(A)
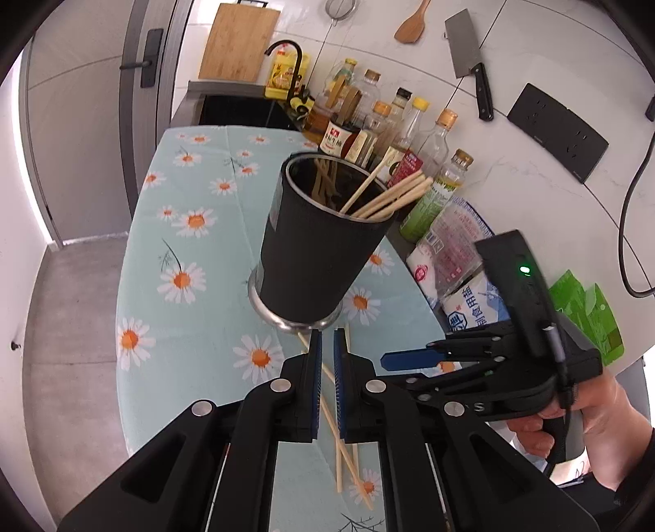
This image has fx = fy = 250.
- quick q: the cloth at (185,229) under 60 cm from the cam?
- Yes.
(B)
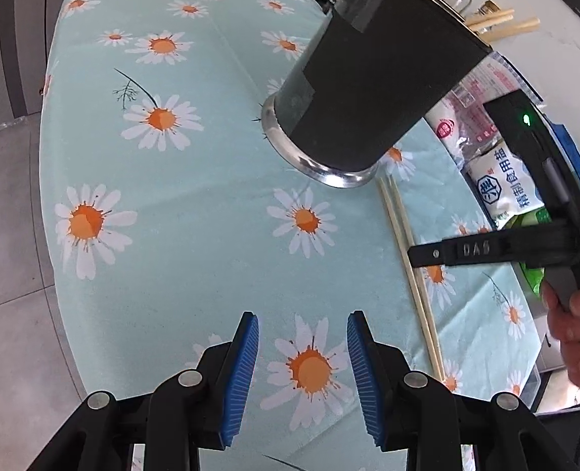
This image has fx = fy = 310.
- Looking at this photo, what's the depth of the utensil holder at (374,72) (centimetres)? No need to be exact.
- Roughly 17 cm.
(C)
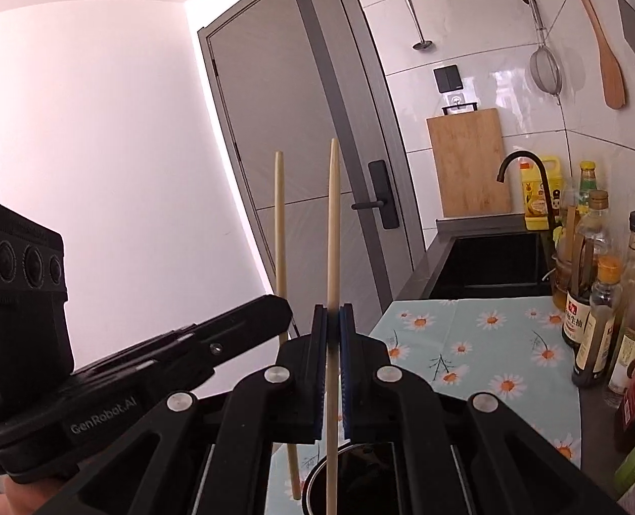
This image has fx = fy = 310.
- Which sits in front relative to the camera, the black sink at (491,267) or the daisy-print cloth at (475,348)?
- The daisy-print cloth.
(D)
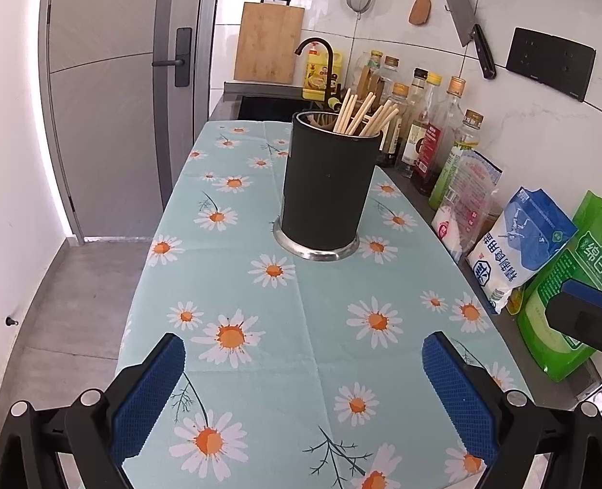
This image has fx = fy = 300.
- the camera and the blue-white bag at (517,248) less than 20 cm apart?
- No.
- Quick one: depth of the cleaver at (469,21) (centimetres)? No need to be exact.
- Roughly 41 cm.
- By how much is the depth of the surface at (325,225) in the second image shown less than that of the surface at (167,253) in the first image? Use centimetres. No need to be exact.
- 5 cm.
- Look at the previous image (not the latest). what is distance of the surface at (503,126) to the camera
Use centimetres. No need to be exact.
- Roughly 82 cm.
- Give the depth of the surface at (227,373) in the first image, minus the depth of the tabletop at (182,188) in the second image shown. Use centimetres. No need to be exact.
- 3 cm.
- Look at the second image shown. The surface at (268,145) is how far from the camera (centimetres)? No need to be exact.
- Roughly 24 cm.
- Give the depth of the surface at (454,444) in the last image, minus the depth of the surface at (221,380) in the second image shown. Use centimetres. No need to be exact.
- 12 cm.
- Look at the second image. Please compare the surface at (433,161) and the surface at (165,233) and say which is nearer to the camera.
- The surface at (165,233).
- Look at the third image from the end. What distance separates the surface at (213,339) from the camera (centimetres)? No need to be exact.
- Roughly 16 cm.
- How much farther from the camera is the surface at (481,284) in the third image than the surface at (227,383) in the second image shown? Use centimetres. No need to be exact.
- 92 cm.
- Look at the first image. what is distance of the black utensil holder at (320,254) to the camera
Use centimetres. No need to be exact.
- Roughly 20 cm.
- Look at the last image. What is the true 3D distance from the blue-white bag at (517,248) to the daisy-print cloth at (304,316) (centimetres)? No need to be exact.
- Roughly 30 cm.
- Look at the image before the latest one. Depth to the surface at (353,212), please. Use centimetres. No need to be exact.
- Roughly 132 cm.
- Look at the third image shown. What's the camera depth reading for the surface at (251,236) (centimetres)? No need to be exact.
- Roughly 171 cm.
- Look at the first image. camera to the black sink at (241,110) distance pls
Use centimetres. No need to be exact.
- Roughly 85 cm.
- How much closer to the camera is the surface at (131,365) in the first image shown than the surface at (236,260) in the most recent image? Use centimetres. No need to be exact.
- 17 cm.
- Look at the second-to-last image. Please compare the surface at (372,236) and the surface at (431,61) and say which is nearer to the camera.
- The surface at (431,61).
